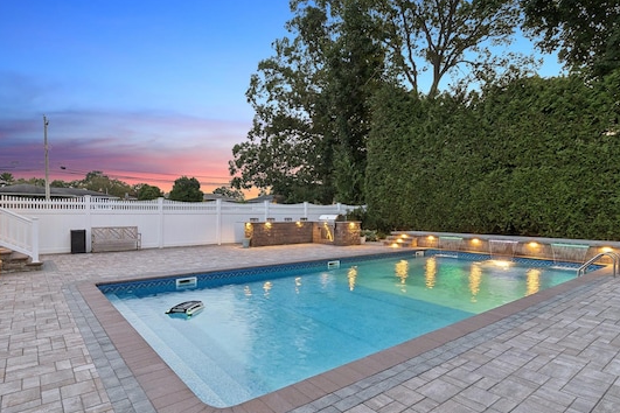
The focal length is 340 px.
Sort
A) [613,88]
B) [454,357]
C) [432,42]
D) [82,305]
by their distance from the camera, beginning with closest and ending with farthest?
[454,357], [82,305], [613,88], [432,42]

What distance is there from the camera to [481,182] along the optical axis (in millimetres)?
12473

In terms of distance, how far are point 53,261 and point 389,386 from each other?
9.13m

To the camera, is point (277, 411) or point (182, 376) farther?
point (182, 376)

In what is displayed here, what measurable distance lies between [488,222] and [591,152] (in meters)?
3.54

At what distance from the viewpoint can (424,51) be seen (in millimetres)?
17403

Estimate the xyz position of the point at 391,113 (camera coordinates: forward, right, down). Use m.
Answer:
(15.43, 3.55, -4.04)

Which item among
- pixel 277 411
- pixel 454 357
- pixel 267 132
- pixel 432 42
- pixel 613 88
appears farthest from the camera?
pixel 267 132

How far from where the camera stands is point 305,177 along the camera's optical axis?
21928 millimetres

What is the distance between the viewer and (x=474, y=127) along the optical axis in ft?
41.9

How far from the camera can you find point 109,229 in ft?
34.3

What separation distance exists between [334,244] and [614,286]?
8401mm

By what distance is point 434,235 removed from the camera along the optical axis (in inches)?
525

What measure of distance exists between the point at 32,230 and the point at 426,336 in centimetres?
843

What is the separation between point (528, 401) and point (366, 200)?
1400 cm

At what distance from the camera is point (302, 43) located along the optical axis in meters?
20.8

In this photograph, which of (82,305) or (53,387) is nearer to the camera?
(53,387)

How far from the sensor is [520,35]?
15.6 m

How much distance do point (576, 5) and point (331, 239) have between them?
11678 millimetres

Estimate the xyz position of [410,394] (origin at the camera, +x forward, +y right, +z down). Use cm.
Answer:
(257, 76, 143)

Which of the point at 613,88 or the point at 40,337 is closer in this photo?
the point at 40,337

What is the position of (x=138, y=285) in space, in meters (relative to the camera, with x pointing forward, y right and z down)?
(6.62, -3.43, 1.57)

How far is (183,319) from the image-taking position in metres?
5.39
